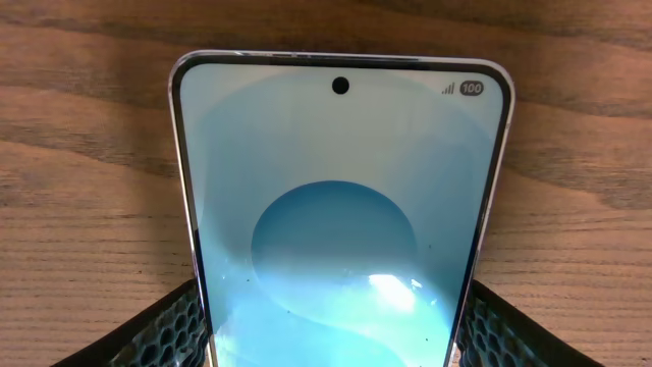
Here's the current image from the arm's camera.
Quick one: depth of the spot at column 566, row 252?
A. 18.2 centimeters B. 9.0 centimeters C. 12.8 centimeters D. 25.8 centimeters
B. 9.0 centimeters
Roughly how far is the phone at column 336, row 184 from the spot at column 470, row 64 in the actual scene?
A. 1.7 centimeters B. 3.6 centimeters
B. 3.6 centimeters
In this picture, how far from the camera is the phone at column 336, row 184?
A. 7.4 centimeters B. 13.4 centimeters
A. 7.4 centimeters
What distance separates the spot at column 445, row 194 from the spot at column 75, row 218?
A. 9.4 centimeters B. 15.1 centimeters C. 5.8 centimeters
A. 9.4 centimeters
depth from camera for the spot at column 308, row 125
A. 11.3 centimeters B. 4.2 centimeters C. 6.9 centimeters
C. 6.9 centimeters
